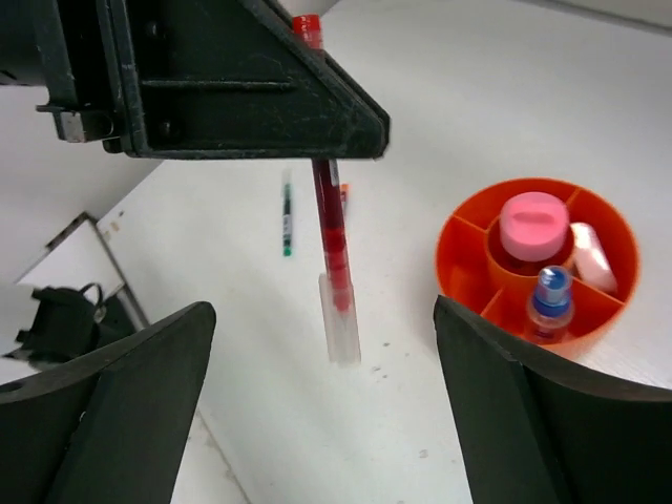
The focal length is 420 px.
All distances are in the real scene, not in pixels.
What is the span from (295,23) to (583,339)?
27.1 cm

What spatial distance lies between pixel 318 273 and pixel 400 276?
101 millimetres

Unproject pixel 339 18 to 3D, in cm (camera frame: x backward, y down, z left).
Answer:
(-73.3, -42.1, -0.3)

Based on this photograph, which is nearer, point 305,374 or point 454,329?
point 454,329

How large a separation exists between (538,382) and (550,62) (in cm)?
57.4

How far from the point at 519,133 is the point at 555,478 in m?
0.495

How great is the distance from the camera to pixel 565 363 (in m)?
0.086

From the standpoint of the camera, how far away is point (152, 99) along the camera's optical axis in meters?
0.133

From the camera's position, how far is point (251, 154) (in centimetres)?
14.2

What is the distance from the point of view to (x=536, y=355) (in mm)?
91

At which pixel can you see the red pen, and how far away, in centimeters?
[334, 253], 16.8 centimeters

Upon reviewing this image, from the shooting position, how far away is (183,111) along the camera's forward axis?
5.57 inches

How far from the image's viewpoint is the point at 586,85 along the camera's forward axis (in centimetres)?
48.9

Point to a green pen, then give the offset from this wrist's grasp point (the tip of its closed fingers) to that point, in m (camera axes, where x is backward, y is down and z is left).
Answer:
[286, 215], offset (-0.406, -0.071, 0.064)

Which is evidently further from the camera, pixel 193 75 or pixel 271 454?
pixel 271 454

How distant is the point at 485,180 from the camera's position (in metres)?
0.479

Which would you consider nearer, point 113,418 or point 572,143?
point 113,418

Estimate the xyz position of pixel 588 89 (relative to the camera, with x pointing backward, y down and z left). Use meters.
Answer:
(-0.486, -0.195, -0.297)

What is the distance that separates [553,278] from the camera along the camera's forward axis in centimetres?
24.7

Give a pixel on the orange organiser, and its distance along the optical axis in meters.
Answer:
(452, 275), 0.388 meters

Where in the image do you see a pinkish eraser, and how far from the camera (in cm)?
(590,257), 33.2 cm
